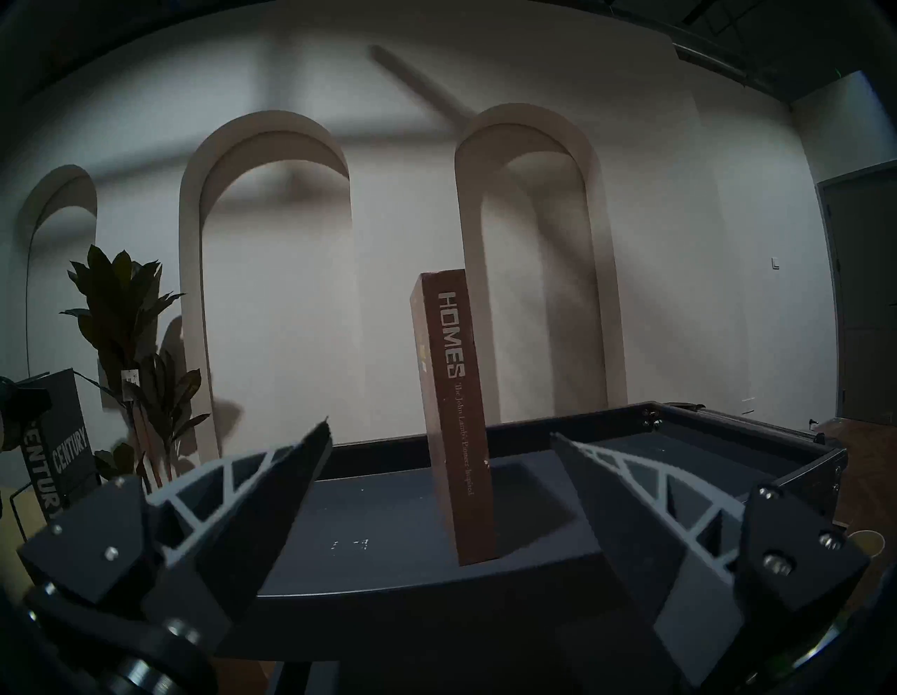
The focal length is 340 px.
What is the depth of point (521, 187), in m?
1.821
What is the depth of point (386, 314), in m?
1.525
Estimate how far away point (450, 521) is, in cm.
31.4
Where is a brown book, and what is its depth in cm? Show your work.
Position in the image: (440, 302)
Opposite edges: (435, 272), (473, 562)
Size in pixels = √((473 - 435)² + (562 - 272)²) = 292 px
Real size ≈ 26.9 cm
Depth = focal length × real size / size in pixels = 340 × 26.9 / 292 = 31.3 cm
